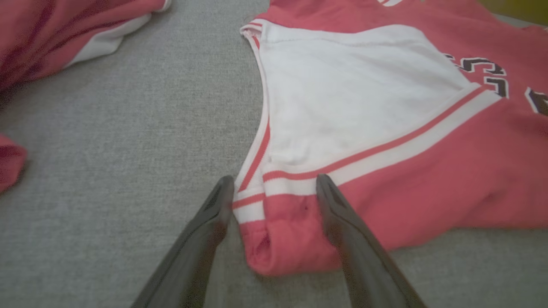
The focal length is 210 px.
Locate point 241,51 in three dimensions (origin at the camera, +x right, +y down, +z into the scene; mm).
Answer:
(-24, -83, 153)

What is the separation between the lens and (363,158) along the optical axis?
10.9 centimetres

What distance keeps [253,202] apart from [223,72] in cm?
9.2

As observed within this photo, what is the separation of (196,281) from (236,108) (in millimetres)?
93

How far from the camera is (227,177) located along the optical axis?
9.9 cm

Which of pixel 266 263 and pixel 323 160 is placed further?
pixel 323 160

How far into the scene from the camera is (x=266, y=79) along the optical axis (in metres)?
0.134

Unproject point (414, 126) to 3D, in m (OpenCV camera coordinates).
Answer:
(0.080, -0.021, 0.118)

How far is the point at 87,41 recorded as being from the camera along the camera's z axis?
5.03 inches

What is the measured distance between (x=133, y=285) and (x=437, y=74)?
0.635 ft

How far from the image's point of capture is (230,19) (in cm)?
17.6

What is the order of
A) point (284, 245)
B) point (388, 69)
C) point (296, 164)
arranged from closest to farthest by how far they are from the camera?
point (284, 245) < point (296, 164) < point (388, 69)

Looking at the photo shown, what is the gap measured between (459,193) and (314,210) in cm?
7.1

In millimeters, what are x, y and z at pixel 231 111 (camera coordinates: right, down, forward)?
(-25, -31, 124)

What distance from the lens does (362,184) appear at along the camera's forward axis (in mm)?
101

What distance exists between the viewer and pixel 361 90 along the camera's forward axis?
0.420ft

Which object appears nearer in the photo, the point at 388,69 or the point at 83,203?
the point at 83,203

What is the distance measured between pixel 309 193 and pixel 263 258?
36 mm

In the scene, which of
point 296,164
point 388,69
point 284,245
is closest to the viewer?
point 284,245

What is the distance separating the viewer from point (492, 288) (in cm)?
9.5

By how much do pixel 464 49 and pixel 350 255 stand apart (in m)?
0.228

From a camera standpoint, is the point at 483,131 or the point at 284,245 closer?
the point at 284,245

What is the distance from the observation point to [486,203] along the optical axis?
100 mm
